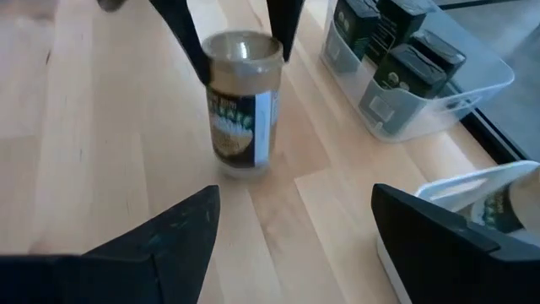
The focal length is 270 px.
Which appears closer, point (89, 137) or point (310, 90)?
point (89, 137)

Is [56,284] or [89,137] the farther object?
[89,137]

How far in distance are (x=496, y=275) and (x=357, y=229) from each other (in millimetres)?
216

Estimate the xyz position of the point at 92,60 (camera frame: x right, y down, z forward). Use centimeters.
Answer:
(-23.0, -11.9, 35.1)

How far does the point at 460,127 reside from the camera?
348 millimetres

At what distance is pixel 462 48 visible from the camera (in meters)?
0.320

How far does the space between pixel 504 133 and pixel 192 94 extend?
379 mm

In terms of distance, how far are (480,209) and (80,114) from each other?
39.6 cm

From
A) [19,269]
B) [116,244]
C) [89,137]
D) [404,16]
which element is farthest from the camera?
[404,16]

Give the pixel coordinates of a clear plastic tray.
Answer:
(472, 93)

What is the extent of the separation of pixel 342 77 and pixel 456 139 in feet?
0.527

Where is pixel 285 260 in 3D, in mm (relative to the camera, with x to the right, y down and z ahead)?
(14, 95, 239)

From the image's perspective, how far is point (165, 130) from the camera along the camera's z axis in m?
0.302

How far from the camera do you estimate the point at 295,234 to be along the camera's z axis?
0.253m

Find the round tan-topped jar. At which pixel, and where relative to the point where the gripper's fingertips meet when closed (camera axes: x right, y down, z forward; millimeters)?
(242, 106), offset (-30, -51, 88)

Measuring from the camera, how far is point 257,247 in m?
0.243

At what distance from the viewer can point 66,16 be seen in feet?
1.296

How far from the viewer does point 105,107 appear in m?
0.311

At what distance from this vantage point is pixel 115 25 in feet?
1.295
